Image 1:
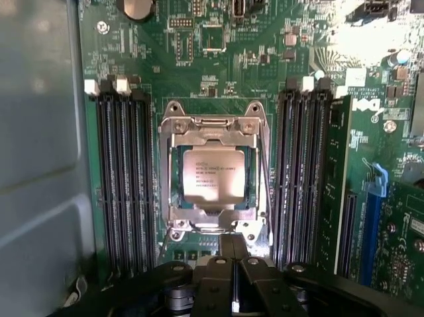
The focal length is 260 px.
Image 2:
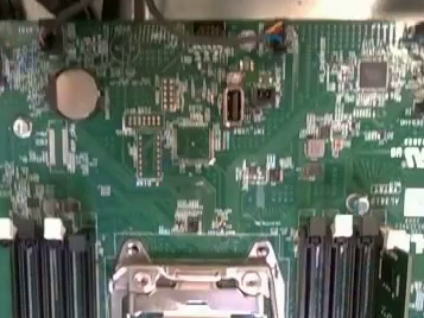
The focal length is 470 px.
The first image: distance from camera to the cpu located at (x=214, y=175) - 18.0 centimetres
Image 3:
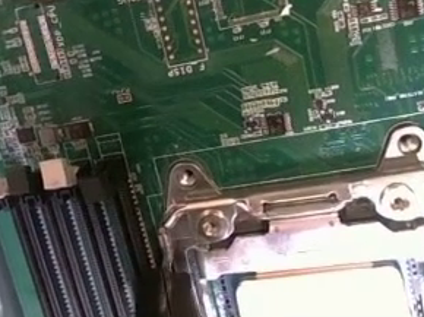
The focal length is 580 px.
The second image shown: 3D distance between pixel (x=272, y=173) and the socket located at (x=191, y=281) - 5.7 centimetres
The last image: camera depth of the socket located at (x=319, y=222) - 15.3 centimetres
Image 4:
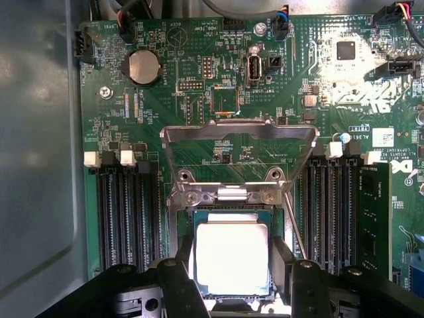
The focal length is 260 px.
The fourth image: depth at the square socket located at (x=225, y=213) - 15.5 centimetres
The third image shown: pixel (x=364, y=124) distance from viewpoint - 14.9 centimetres
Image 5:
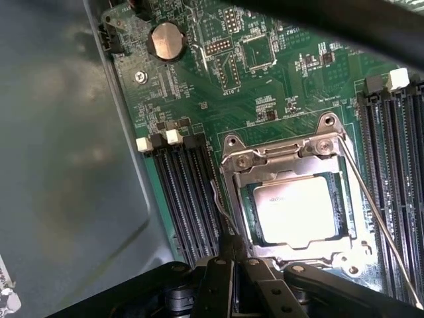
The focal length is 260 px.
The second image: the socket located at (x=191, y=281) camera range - 19.6 centimetres
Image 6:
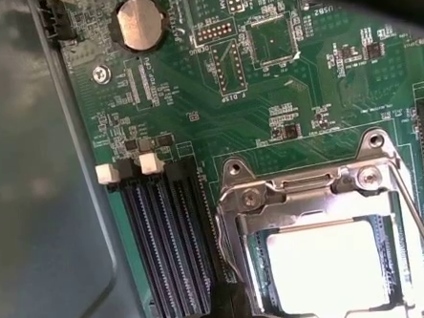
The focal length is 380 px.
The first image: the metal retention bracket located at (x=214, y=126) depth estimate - 17.6 centimetres
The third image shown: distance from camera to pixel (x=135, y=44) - 14.8 centimetres
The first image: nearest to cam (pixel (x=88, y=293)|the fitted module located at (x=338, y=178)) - The fitted module located at (x=338, y=178)
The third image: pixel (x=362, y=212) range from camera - 15.1 centimetres
